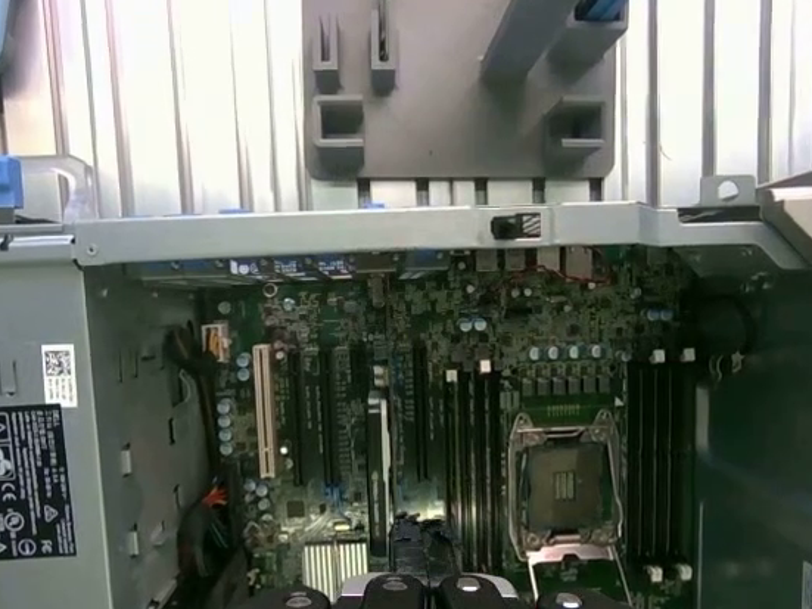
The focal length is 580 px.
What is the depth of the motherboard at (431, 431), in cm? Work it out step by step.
True size: about 32.3 cm
Endpoints: (217, 428), (691, 436)
Size in pixels = sqrt((691 - 217)^2 + (436 - 428)^2) = 474 px
Depth = focal length * true size / size in pixels = 580 * 32.3 / 474 = 39.5 cm
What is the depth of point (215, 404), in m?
0.387
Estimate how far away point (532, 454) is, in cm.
39.5
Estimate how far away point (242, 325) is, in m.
0.382
